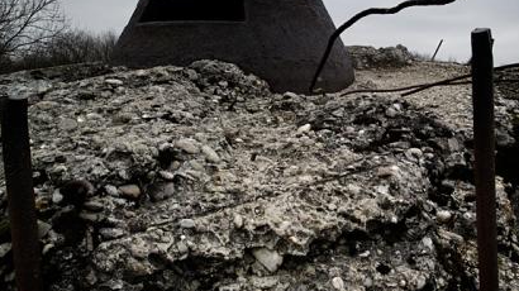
Which would the camera see as farther away: the dark embrasure opening or the spot at (71, 256)?
Answer: The dark embrasure opening.
Which sits closer to the camera, the bunker dome or the spot at (155, 273), in this frame?
Answer: The spot at (155, 273).
For this image, determine the depth of the spot at (91, 258). (in metres)
Answer: 1.40 m.
Tell me the distance from the camera to the spot at (484, 128). (in metres)
Answer: 1.33 m.
What's the spatial distance between the dark embrasure opening near (195, 9) and the spot at (484, 128) in metres?
Answer: 2.54 m.
